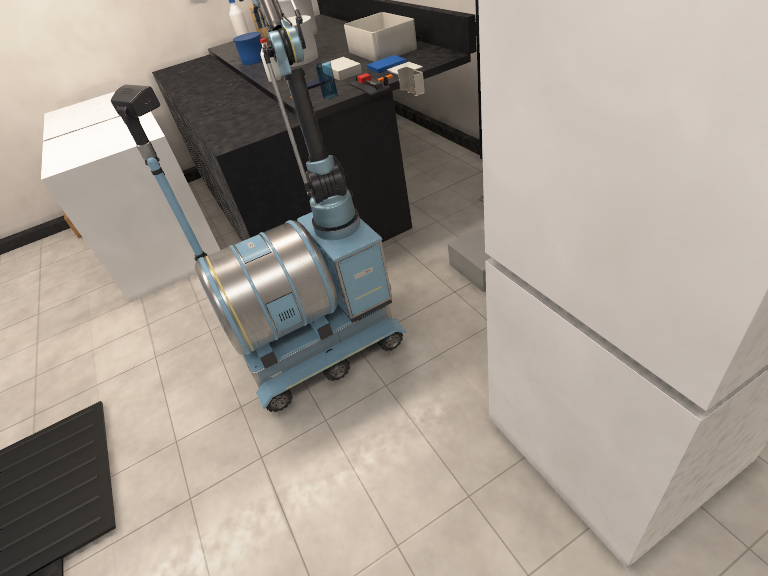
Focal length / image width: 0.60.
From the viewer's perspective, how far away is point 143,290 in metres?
2.882

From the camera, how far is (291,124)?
7.535 feet

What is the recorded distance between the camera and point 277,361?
197.7 cm

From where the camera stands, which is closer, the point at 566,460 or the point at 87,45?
the point at 566,460

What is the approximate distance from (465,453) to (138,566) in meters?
1.253

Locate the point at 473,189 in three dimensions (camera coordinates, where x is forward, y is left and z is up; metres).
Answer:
(3.206, -0.609, 0.670)

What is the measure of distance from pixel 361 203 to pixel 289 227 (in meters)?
0.844

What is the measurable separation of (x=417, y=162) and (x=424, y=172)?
0.586 ft

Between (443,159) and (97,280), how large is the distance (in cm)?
257.5

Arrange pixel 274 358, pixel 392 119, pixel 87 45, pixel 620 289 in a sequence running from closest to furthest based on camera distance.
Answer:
pixel 620 289
pixel 274 358
pixel 392 119
pixel 87 45

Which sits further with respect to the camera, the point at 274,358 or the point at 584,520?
the point at 274,358

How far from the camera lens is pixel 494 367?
1637 mm

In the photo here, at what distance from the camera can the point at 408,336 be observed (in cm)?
230.3

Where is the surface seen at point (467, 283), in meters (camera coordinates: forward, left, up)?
(2.517, -0.446, 0.024)

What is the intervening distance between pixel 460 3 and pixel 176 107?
76.68 inches

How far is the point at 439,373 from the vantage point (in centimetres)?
210.7

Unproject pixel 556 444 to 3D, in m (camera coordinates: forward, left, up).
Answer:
(1.486, -0.544, -0.494)

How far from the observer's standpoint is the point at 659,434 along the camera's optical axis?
1.034 meters

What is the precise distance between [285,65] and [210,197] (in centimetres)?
234.8

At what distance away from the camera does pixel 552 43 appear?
2.694 ft

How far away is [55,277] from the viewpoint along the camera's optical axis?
3.237 metres

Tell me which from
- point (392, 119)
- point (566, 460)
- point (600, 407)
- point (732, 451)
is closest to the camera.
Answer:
point (600, 407)

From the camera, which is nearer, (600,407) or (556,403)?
(600,407)
